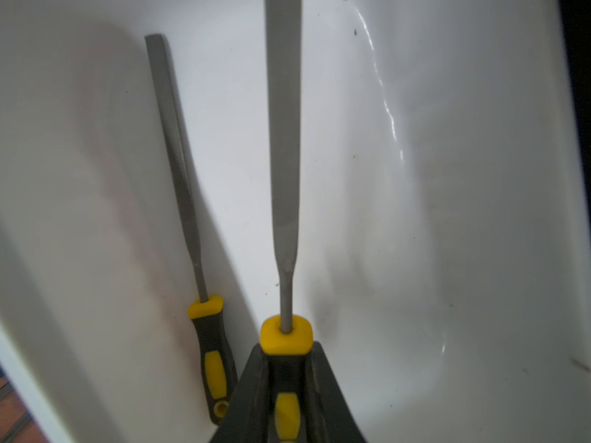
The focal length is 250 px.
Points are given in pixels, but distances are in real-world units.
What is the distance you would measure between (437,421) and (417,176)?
0.412ft

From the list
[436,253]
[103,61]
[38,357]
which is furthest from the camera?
[436,253]

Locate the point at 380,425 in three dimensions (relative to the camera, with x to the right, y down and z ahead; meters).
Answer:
(0.050, 0.112, 0.149)

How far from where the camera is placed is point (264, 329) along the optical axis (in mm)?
82

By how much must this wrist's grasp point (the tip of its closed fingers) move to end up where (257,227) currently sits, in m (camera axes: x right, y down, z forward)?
(-0.018, -0.047, 0.030)

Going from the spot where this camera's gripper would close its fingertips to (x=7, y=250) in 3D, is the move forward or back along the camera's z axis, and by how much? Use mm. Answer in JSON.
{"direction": "back", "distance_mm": 27}

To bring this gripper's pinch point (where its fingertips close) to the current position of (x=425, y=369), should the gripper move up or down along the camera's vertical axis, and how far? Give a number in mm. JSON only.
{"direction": "down", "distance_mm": 33}

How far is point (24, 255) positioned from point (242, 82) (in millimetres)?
97

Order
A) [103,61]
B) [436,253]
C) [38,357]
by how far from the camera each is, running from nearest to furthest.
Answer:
[38,357] < [103,61] < [436,253]

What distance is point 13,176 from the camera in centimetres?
7.5

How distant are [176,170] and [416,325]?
6.04 inches

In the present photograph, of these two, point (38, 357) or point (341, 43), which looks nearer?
point (38, 357)

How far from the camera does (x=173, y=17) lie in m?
0.104

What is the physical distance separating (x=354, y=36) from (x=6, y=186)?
13.9cm

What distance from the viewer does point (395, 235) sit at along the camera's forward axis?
0.135m

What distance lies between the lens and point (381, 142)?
12.4cm

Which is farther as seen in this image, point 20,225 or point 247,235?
point 247,235

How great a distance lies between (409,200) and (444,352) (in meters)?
0.088

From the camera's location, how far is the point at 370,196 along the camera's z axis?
12.9cm

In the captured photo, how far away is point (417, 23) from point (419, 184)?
0.063 m

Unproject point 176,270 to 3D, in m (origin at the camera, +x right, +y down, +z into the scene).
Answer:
(-0.060, 0.023, 0.124)

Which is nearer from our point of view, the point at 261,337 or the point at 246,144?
the point at 261,337

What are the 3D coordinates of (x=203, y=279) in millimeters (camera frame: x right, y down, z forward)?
(-47, 28, 127)

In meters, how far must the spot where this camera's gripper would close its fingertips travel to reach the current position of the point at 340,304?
0.051

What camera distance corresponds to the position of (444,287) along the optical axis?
0.133m

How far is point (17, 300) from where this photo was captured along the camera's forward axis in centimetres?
6.8

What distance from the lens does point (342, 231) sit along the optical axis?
5.13 inches
